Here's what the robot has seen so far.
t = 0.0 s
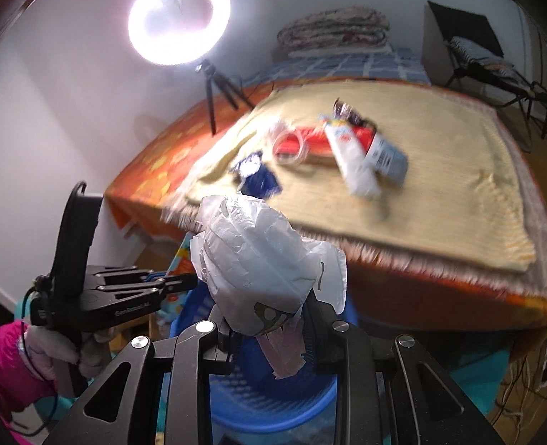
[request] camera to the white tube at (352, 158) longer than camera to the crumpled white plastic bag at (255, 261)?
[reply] Yes
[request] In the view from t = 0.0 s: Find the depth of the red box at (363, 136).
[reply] 27.8 centimetres
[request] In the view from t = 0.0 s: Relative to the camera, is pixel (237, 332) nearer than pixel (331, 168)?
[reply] Yes
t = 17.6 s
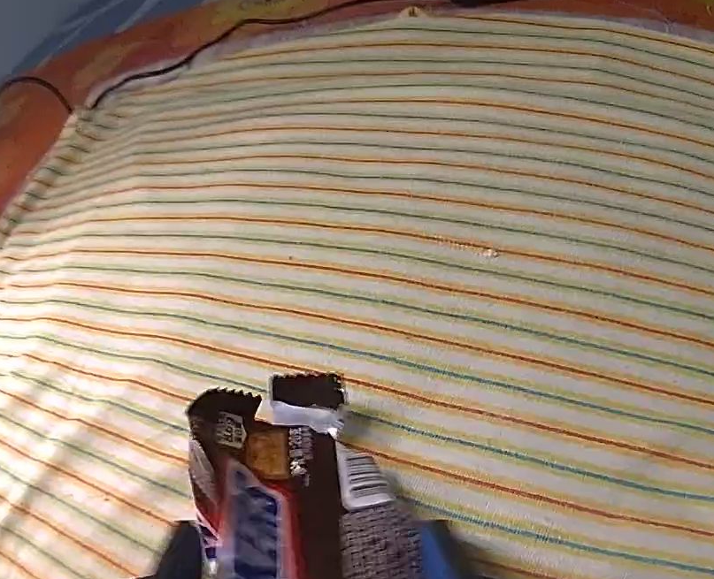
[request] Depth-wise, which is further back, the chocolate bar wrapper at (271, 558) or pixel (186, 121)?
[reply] Pixel (186, 121)
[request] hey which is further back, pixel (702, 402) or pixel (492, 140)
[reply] Pixel (492, 140)
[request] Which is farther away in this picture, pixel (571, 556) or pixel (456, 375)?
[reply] Pixel (456, 375)
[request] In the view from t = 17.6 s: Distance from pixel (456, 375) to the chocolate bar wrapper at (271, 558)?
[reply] 7.0 centimetres
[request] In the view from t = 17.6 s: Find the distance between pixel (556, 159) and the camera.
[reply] 17.8 centimetres
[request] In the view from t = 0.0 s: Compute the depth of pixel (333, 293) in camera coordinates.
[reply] 12.6 centimetres
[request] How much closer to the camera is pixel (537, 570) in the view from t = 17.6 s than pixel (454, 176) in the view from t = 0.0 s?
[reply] 11.1 centimetres
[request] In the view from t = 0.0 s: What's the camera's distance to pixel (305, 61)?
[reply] 103.5 centimetres
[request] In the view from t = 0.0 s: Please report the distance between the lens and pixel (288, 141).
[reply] 32.6 centimetres
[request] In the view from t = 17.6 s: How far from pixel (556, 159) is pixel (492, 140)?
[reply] 2.4 centimetres
